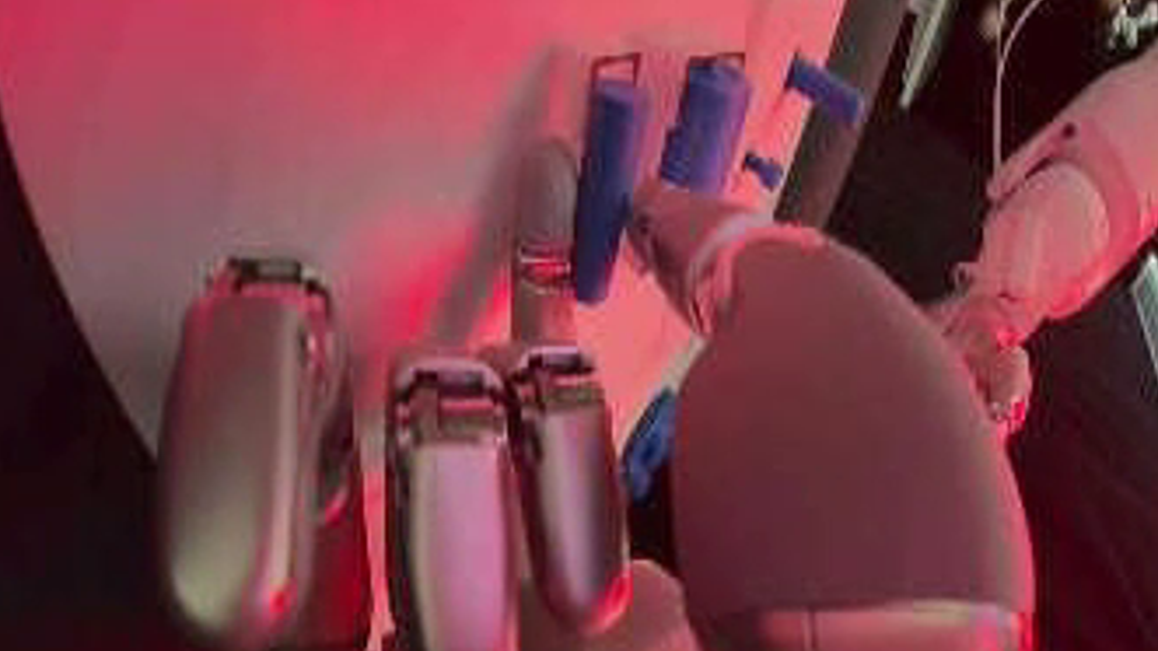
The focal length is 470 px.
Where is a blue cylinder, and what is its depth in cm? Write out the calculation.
Location: (701, 148)
Edges: (676, 115), (740, 134)
Size in the image = √((740 − 676)² + (134 − 115)²) = 67 px
Physical size ≈ 2.1 cm
Distance = focal length × physical size / size in the image = 470 × 2.1 / 67 = 14.7 cm
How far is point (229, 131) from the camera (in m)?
0.060
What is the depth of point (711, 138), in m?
0.140
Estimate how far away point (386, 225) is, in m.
0.096
